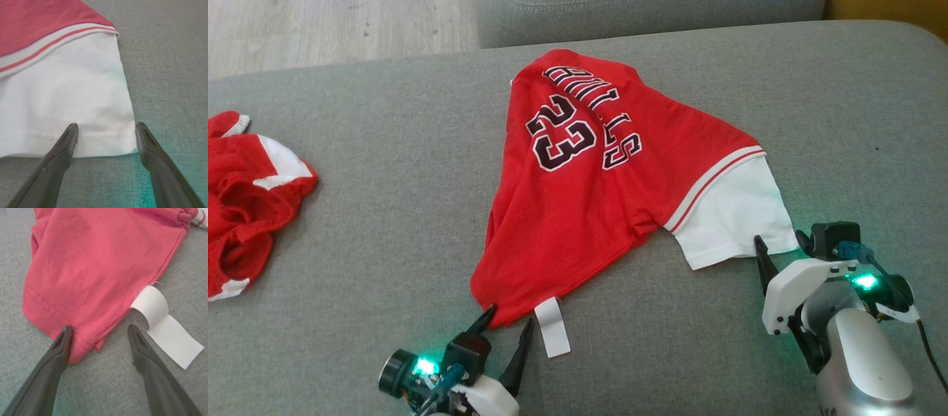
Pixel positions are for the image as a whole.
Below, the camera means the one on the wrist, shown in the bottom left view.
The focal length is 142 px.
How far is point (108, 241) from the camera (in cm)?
12.8
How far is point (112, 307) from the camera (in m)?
0.105
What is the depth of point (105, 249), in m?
0.125
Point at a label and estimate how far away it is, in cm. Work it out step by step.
Location: (166, 329)
Edges: (139, 294), (192, 361)
Apparent size = √((192 − 139)² + (361 − 294)²) = 85 px
True size ≈ 5.8 cm
Depth = focal length × true size / apparent size = 142 × 5.8 / 85 = 9.7 cm
